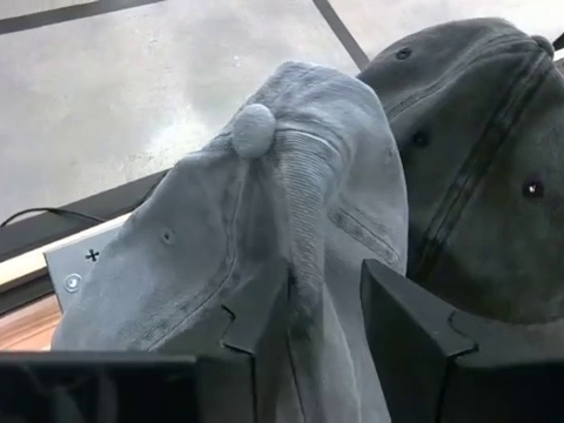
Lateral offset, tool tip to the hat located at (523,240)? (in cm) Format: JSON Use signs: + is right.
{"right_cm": 10.9}
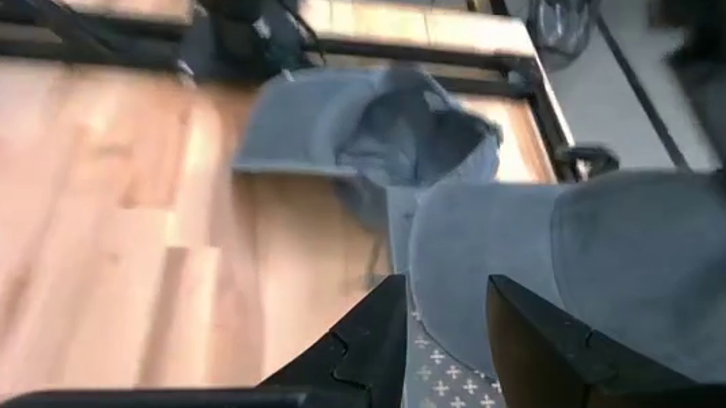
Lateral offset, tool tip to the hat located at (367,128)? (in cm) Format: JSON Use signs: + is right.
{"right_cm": -5.9}
